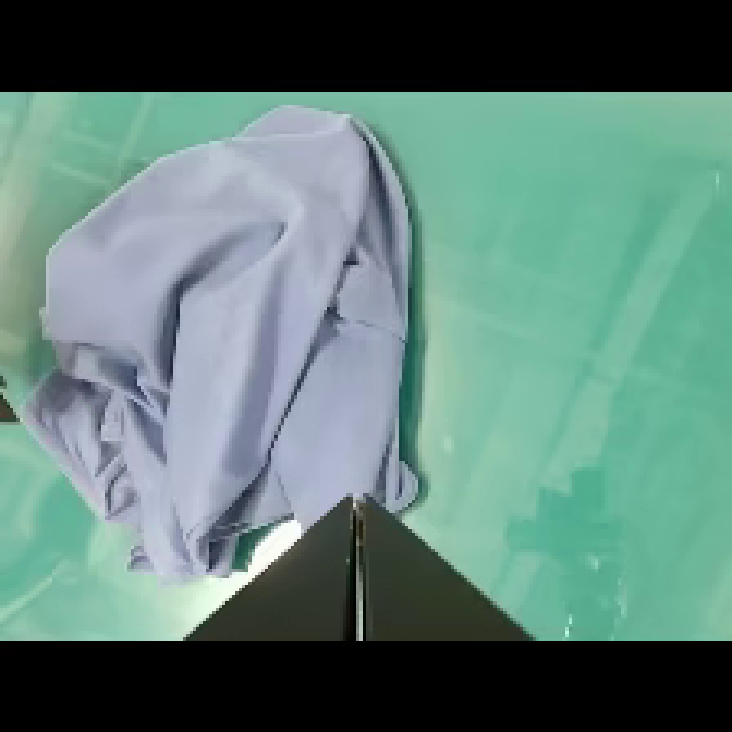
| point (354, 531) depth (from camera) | 14.7 cm |
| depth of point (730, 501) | 44.8 cm |
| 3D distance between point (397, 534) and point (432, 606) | 3.4 cm |
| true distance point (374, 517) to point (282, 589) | 4.3 cm |
